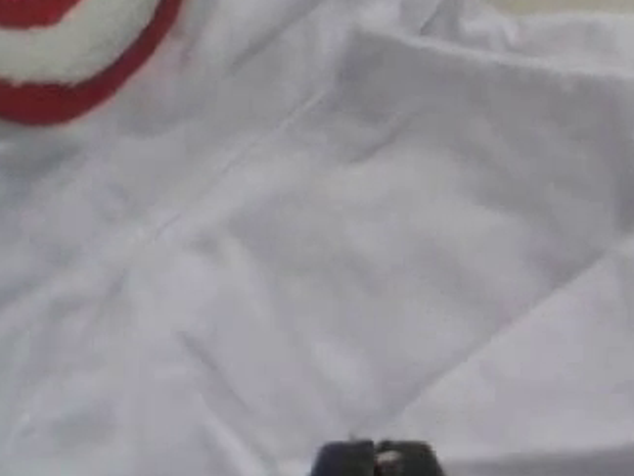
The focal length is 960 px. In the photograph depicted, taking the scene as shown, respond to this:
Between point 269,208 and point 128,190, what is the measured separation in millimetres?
38

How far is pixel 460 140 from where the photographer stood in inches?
10.72

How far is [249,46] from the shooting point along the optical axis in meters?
0.273

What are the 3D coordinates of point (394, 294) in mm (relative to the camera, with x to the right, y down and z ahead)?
(21, 15, 258)

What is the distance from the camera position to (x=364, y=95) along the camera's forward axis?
0.273m

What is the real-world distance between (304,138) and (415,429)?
0.087m

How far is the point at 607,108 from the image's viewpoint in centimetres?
26.8

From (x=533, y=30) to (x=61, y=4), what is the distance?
13.5 centimetres

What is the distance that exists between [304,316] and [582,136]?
0.094 meters

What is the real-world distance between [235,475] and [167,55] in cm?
11.6

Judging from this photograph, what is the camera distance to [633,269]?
265mm

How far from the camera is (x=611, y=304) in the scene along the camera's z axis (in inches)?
10.32

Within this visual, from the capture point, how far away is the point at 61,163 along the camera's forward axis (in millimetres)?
261

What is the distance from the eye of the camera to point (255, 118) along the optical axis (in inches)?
10.74

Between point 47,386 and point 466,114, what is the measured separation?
13.4cm

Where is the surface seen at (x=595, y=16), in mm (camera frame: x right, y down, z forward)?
(85, -68, 293)

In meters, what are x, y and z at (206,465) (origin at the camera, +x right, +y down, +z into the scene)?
(-0.027, 0.055, 0.237)

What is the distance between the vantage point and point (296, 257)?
10.27 inches
